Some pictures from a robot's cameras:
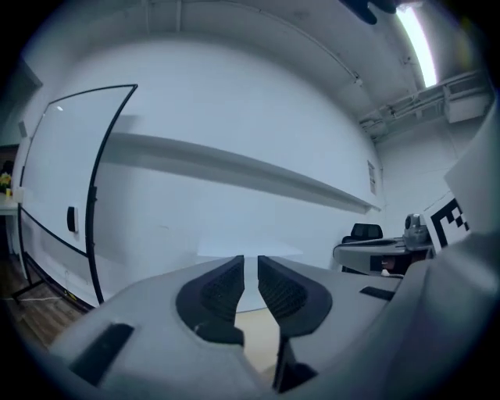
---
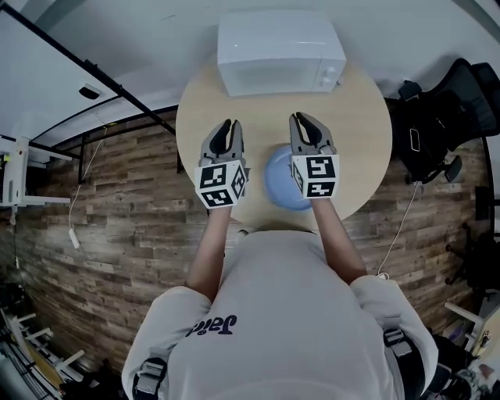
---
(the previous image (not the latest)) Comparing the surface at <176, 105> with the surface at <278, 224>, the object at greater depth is the surface at <278, 224>.
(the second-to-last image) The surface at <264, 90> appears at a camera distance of 76 cm.
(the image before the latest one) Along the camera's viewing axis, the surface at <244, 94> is 69 cm out.
